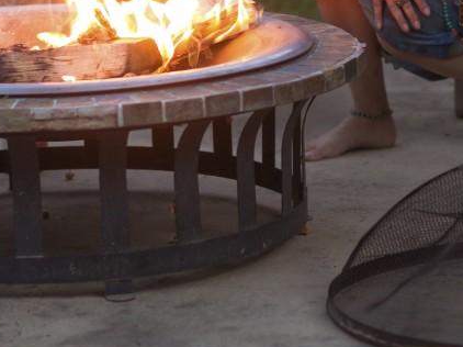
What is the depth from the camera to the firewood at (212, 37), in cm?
407.4
